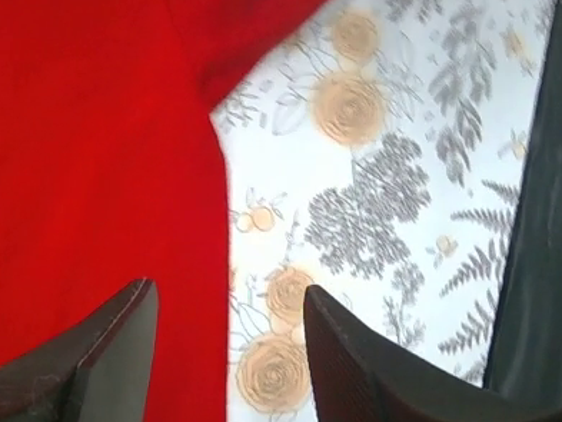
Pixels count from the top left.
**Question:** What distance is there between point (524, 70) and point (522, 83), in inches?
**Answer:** 0.3 inches

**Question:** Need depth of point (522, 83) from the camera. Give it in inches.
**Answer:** 13.4 inches

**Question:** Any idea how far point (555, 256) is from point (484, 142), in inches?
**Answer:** 3.0 inches

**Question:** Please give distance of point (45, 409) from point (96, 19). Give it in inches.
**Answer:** 10.1 inches

